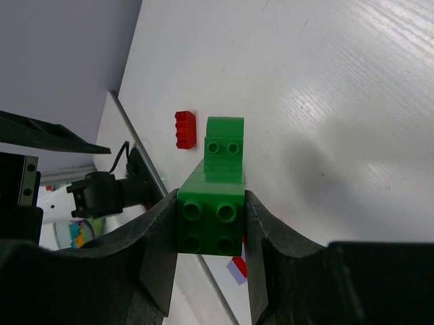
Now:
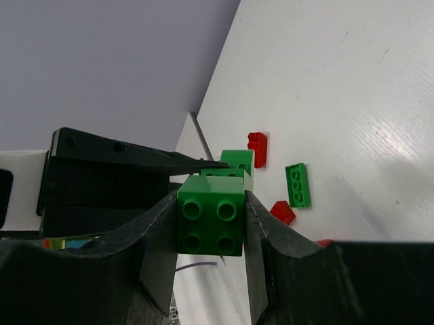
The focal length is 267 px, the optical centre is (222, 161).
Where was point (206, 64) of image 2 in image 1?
[121, 35]
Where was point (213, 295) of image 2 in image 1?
hidden
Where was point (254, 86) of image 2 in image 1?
[177, 60]
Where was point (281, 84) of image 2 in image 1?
[204, 57]
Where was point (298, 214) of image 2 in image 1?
hidden
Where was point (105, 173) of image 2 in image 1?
moved
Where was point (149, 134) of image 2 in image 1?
[63, 118]
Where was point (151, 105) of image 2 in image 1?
[60, 85]
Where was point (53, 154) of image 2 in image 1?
moved
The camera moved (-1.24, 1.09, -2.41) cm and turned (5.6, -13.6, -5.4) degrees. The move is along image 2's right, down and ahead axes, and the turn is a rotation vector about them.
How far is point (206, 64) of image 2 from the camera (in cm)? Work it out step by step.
Same point in image 1: (121, 35)
Lens distortion: small
Corrected for the turn = (121, 35) rotated by (-5.6, 13.6, 5.4) degrees = (201, 66)
Disparity in x = 201 - 206 = -5 px, too small to triangulate
Depth by eye ≈ 69.4 cm
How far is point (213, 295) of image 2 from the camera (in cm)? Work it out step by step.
Same point in image 1: hidden, so can't triangulate
Depth by eye ≈ 65.9 cm
